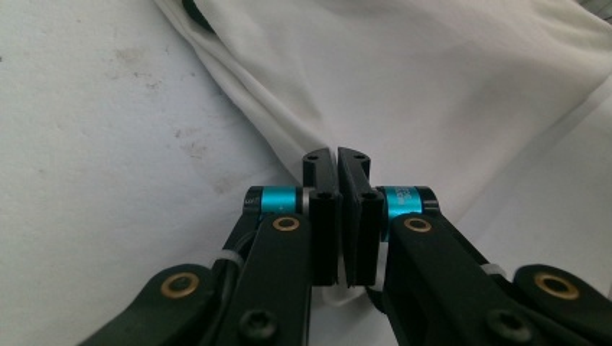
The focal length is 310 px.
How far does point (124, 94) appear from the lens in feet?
0.39

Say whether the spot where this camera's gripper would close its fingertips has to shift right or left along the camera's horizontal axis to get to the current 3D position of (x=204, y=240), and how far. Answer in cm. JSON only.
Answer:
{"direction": "left", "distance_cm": 4.3}

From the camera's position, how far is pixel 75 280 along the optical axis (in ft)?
0.28

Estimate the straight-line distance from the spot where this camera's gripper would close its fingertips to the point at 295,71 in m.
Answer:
0.06

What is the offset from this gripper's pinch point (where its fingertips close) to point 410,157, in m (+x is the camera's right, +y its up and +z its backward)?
(0.037, 0.014, -0.027)

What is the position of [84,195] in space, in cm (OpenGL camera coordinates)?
(-6.9, -0.7, -9.6)

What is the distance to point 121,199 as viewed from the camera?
0.326ft

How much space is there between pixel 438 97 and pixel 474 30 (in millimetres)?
79

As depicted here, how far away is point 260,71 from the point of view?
12.5 cm

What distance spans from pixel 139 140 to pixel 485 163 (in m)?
0.16

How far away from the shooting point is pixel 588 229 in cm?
16.3

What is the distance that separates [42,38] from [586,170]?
28.7 centimetres

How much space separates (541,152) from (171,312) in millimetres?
214

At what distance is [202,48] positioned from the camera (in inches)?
4.97

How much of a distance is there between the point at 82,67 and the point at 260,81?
6.7cm

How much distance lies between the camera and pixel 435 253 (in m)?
0.06

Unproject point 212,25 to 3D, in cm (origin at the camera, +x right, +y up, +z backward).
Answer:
(-3.8, 6.1, -12.8)

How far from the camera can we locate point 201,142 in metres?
0.12

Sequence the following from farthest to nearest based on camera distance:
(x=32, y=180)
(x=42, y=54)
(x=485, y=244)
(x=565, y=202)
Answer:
(x=565, y=202) → (x=485, y=244) → (x=42, y=54) → (x=32, y=180)

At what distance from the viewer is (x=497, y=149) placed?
6.71 inches

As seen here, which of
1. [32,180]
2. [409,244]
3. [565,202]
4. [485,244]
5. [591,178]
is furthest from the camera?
[591,178]

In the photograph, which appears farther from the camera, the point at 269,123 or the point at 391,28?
the point at 391,28

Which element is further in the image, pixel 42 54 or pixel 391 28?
pixel 391 28

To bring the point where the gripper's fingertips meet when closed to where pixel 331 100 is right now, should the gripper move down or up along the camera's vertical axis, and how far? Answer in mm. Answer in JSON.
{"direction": "up", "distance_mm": 40}

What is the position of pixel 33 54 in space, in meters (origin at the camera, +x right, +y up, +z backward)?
(-0.100, 0.044, -0.114)

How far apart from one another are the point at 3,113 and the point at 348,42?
0.482 feet

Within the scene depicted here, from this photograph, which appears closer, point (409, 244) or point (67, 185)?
point (409, 244)
